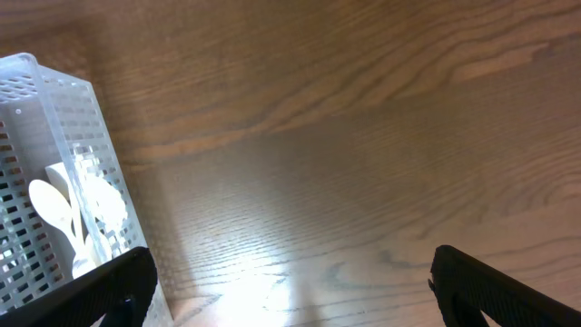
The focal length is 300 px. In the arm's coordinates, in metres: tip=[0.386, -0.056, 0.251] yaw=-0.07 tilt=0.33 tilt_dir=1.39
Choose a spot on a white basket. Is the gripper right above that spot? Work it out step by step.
White basket: at (53, 128)
Where the gripper would land: (280, 170)
Error right in the image ≈ -0.201 m
Error up in the image ≈ 0.048 m
Image right, in the arm's axes = (cos(yaw), sin(yaw)) = (cos(-0.07), sin(-0.07)) = (0.998, -0.070)
Image up, in the arm's axes = (-sin(yaw), cos(yaw)) = (0.070, 0.998)
Move = error right · image right + error up · image up = -0.201 · (0.998, -0.070) + 0.048 · (0.070, 0.998) = (-0.197, 0.062) m
New position = tip + move = (0.386, -0.056) + (-0.197, 0.062) = (0.189, 0.006) m
Length of the move = √((-0.197)² + 0.062²) = 0.207 m
Lined up (within 0.02 m)? 0.207 ≥ 0.02, so no
